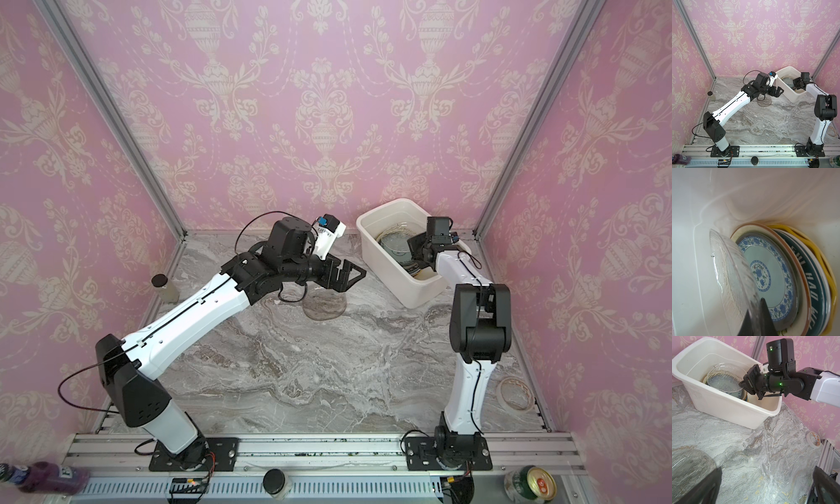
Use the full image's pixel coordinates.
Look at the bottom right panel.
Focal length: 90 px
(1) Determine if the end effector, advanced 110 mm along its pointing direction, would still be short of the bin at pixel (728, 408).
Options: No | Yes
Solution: Yes
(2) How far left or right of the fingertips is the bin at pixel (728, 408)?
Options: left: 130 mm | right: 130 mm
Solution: left: 130 mm
